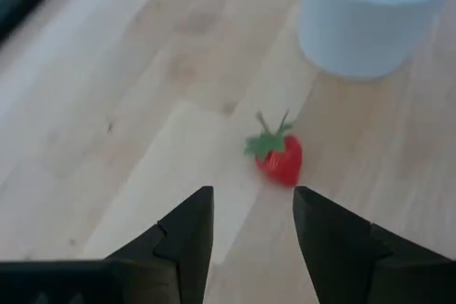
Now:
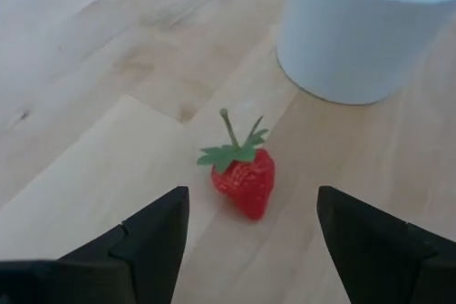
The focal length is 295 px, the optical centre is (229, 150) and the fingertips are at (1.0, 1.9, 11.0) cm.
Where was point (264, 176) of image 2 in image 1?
[294, 158]
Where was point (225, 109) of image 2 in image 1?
[259, 111]
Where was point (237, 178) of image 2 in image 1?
[274, 163]
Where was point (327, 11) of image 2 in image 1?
[334, 12]
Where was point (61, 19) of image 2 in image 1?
[115, 37]
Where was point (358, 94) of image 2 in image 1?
[369, 69]
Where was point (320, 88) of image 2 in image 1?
[337, 67]
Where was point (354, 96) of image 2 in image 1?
[367, 72]
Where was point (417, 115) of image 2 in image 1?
[425, 81]
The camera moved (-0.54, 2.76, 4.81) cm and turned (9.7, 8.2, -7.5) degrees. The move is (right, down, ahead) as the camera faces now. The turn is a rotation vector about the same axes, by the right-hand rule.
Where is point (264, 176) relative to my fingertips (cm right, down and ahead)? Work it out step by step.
Same point in image 1: (294, 158)
Lens distortion: small
With the camera's turn undone = (294, 158) rotated by (-9.7, -8.2, 7.5) degrees = (247, 214)
Parallax in y = 214 - 176 = 38 px
Pixels from centre = 214 - 150 = 64 px
Depth = (focal length * move down - pixels from centre * move ahead) / parallax = (295 * 2.76 - 64 * 4.81) / 38 = (814.2 - 307.84) / 38 = 506.36 / 38 = 13.3 cm
Right of the camera = (x - centre x) * depth / focal length = (264 - 229) * 13.3 / 295 = 1.6 cm
Down from the camera = (y - centre y) * depth / focal length = (176 - 150) * 13.3 / 295 = 1.2 cm
From the fingertips = (right, down, depth) - fingertips = (1.6, 1.2, 13.3) - (1.0, 1.9, 11.0) = (0.6, -0.7, 2.3) cm
Is that point where the fingertips would close? no
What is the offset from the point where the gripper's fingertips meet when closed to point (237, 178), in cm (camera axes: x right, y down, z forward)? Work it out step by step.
Same point in image 1: (274, 163)
Lens distortion: small
With the camera's turn undone = (274, 163) rotated by (-9.7, -8.2, 7.5) degrees = (227, 217)
Parallax in y = 217 - 178 = 39 px
Pixels from centre = 217 - 150 = 67 px
Depth = (focal length * move down - pixels from centre * move ahead) / parallax = (295 * 2.76 - 67 * 4.81) / 39 = (814.2 - 322.27) / 39 = 491.93 / 39 = 12.6 cm
Right of the camera = (x - centre x) * depth / focal length = (237 - 229) * 12.6 / 295 = 0.3 cm
Down from the camera = (y - centre y) * depth / focal length = (178 - 150) * 12.6 / 295 = 1.2 cm
From the fingertips = (right, down, depth) - fingertips = (0.3, 1.2, 12.6) - (1.0, 1.9, 11.0) = (-0.7, -0.7, 1.6) cm
Is that point where the fingertips would close? no
